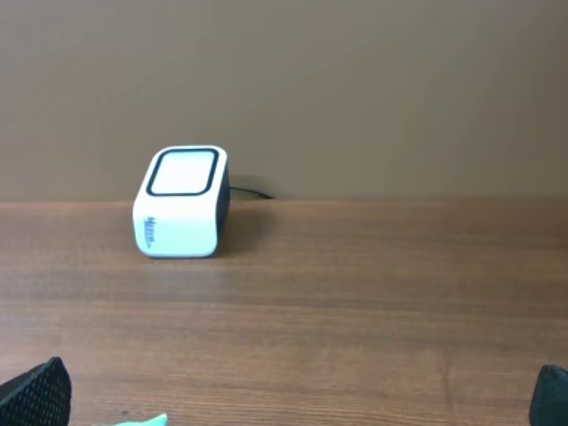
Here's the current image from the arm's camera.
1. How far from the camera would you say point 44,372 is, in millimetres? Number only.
88
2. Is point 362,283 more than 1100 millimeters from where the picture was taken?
no
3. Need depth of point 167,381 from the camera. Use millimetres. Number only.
355
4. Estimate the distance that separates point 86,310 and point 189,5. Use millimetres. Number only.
356
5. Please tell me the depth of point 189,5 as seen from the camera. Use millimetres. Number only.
557
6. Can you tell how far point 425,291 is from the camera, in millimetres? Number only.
435
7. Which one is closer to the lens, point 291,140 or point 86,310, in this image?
point 86,310
